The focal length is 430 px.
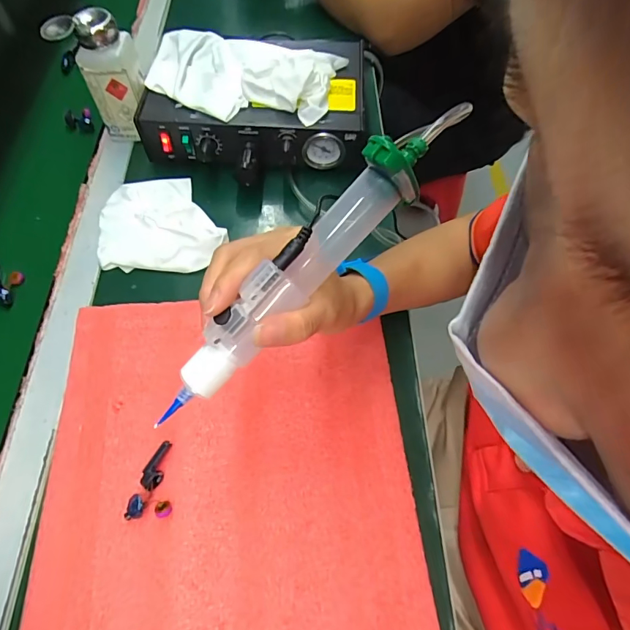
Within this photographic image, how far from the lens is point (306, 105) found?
1.404ft

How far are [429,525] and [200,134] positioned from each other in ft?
1.343

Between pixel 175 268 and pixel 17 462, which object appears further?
pixel 175 268

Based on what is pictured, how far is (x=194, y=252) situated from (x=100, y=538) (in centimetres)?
24.5

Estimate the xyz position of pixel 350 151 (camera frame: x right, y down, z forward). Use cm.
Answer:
(3.7, -17.2, 44.8)

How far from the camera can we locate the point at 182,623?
0.279 m

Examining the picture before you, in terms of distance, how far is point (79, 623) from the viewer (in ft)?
0.907

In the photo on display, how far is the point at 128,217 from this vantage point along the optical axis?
0.409 meters

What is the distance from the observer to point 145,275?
1.339 feet

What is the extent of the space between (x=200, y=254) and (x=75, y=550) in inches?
10.04

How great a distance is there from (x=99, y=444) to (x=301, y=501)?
0.161 meters

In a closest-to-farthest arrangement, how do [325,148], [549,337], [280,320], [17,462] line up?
[549,337]
[280,320]
[17,462]
[325,148]

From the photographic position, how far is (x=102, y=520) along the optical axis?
301mm

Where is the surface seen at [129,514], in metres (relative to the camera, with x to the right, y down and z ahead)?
(-0.130, 0.139, 0.298)

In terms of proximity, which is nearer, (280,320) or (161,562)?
(280,320)

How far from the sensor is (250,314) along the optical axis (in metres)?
0.225

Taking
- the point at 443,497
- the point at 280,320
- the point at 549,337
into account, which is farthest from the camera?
the point at 443,497

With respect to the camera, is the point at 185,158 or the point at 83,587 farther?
the point at 185,158

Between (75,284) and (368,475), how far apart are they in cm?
31.4

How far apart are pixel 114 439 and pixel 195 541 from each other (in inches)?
3.89

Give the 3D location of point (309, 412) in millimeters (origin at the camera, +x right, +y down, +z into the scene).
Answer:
(-5, 77, 346)

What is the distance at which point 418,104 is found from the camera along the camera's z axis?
773 mm

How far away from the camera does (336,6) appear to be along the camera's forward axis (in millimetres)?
582
